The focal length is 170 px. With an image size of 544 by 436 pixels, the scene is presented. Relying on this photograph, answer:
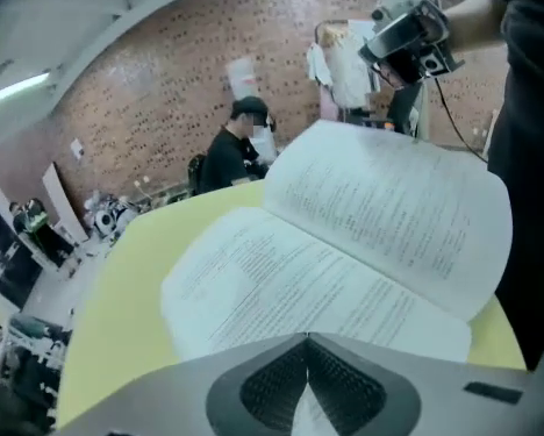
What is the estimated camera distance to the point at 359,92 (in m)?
1.35

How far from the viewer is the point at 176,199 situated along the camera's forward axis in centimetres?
221.0

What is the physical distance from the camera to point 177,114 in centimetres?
213.2

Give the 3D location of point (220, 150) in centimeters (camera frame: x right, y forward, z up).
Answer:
(-33.7, 113.2, 43.5)

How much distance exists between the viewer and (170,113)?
83.65 inches

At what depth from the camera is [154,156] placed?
8.170 ft

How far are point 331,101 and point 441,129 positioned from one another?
1.80 meters

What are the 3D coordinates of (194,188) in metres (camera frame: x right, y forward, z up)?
(-0.587, 1.337, 0.227)

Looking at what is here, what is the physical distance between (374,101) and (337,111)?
27.23 inches

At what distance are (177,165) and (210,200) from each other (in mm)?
2704

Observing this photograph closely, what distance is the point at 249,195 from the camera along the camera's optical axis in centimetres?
31.1

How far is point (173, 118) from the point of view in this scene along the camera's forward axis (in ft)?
7.09

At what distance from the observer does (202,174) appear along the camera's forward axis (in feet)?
4.06

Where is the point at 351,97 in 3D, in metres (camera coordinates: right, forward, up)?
(0.680, 1.404, 1.158)

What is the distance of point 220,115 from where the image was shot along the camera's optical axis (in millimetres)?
2130
